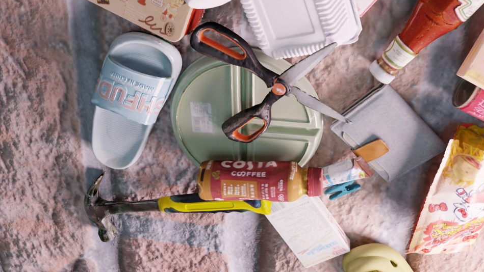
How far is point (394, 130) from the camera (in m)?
0.634
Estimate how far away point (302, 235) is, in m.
0.731
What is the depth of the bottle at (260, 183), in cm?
66.7
